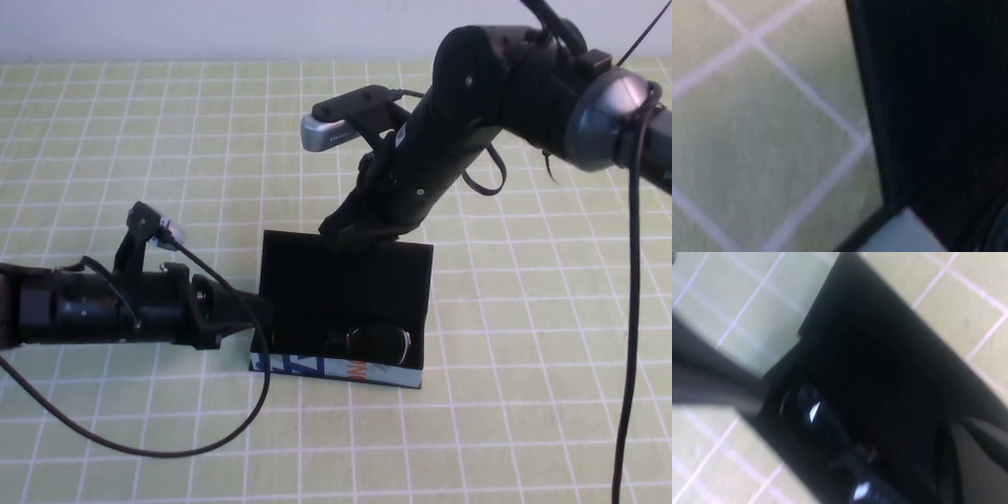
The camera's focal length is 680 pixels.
Not the pixel distance, the real one: how far is the spot at 829,82 from the spot at 885,247, in meters? -> Somewhere around 0.058m.
Not the pixel distance, the real one: how far is the spot at 759,242 from the spot at 829,83, in meters? -> Somewhere around 0.051m.
Not the pixel distance, the real one: how far is the spot at 726,56 from the spot at 759,128, in meters? -> Somewhere around 0.021m.
